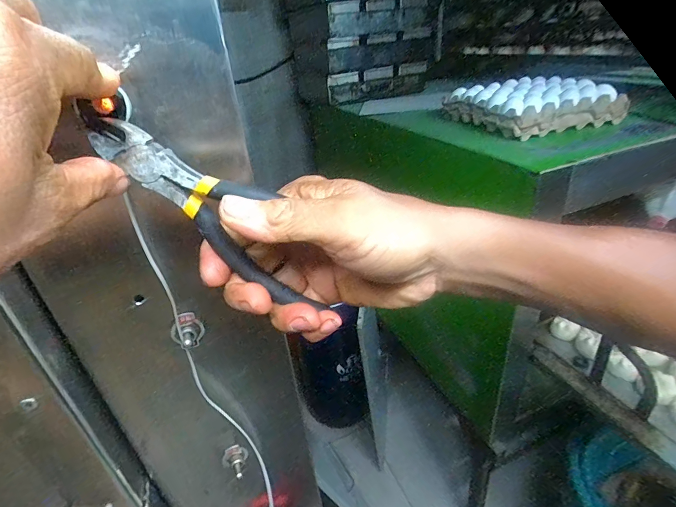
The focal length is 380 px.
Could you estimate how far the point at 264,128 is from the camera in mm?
1738

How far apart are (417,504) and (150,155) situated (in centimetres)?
147.0

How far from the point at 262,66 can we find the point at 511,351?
1.377 metres

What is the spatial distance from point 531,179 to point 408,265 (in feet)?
1.979

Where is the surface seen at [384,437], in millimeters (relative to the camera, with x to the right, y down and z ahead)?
(169, 666, 1361)

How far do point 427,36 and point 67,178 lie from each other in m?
1.410

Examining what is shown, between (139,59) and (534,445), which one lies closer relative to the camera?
(139,59)

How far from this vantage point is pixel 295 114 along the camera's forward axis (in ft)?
5.039

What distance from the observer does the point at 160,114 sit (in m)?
0.197

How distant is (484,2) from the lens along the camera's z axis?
45.32 inches

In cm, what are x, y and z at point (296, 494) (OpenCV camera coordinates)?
(-13.5, 77.6, 121.2)

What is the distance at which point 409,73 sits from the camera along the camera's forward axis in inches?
51.36

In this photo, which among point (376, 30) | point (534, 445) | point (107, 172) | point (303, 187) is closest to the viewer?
point (107, 172)

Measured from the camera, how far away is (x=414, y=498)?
129.0cm

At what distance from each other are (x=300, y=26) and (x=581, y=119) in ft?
3.044

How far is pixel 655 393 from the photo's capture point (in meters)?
0.697

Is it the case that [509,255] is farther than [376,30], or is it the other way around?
[376,30]

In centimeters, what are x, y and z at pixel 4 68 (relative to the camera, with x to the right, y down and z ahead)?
(-8.3, -4.6, 9.3)

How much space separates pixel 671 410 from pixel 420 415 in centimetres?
75.0

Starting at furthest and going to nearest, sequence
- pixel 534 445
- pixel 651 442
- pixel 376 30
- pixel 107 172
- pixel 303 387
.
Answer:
pixel 303 387, pixel 376 30, pixel 534 445, pixel 651 442, pixel 107 172

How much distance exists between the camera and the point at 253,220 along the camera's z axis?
17.5 cm

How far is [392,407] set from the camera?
4.393 ft

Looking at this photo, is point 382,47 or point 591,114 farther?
point 382,47
